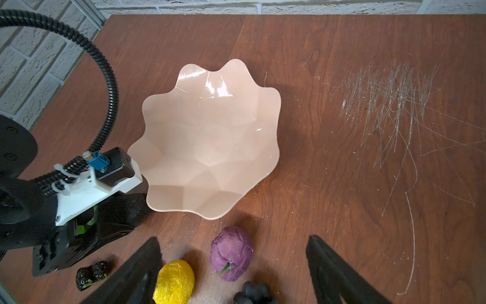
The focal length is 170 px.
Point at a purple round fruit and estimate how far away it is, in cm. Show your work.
Location: (231, 252)
Edges: (215, 238), (247, 267)
Size in the image = sqrt((247 - 215)**2 + (267 - 238)**2) = 43 px
Physical size ~ 5.4 cm
Distance from the camera = focal length * physical size / size in the image = 170 * 5.4 / 43 = 21.3 cm
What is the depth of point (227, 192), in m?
0.245
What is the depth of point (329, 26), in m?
0.355
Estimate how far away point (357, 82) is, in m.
0.300
